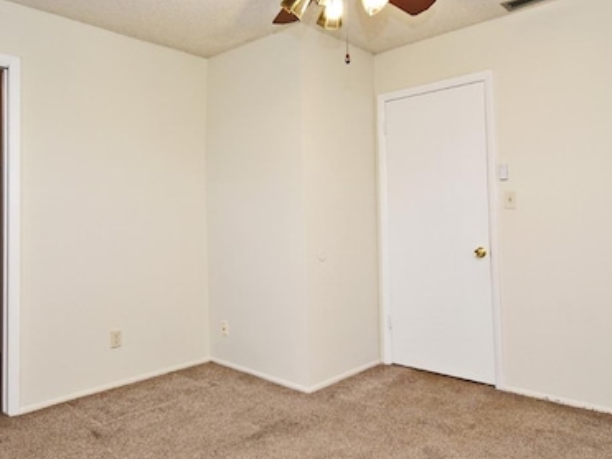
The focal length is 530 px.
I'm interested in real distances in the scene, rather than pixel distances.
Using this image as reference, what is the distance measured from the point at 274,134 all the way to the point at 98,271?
1486 millimetres

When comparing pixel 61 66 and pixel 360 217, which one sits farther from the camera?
pixel 360 217

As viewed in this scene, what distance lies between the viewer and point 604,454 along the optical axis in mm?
2539

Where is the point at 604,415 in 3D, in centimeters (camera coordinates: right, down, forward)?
(163, 101, 300)

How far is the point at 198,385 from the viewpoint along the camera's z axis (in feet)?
11.6

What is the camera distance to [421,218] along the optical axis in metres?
3.82

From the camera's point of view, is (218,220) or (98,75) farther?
(218,220)

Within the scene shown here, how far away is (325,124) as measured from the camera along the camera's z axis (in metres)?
3.61

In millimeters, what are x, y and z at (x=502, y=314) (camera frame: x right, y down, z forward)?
(1245, 535, 3431)

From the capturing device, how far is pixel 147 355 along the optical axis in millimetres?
3693

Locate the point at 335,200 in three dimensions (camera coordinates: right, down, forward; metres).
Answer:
(0.20, -0.21, 3.70)

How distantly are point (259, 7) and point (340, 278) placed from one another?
6.12ft

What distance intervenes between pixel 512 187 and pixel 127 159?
2.55 m

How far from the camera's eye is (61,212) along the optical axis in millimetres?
3227

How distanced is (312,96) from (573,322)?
2.11 meters

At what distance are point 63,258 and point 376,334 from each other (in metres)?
2.28

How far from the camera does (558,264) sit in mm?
3198

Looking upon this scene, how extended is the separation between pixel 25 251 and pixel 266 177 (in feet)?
5.18

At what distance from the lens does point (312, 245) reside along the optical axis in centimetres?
351

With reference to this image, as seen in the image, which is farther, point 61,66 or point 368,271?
point 368,271

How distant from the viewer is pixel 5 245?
119 inches
